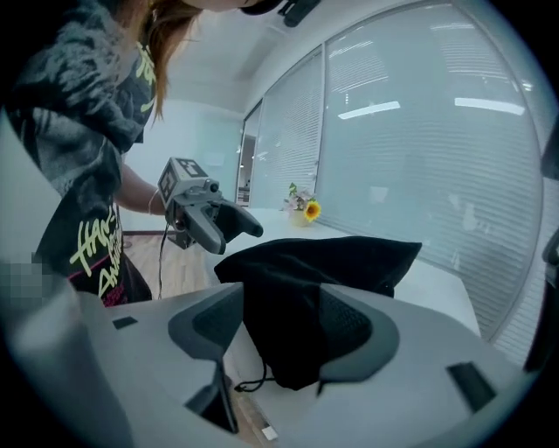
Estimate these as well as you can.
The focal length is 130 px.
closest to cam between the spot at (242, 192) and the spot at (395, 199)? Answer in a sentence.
Between the spot at (242, 192) and the spot at (395, 199), the one closer to the camera is the spot at (395, 199).

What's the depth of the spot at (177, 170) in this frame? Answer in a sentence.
Measured from the camera, the spot at (177, 170) is 17 cm away.

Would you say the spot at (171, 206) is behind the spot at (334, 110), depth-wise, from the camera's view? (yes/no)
No.

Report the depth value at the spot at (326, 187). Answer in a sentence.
The image puts the spot at (326, 187) at a depth of 73 cm.

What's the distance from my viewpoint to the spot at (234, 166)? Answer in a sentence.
The scene depth at the spot at (234, 166) is 228 cm.

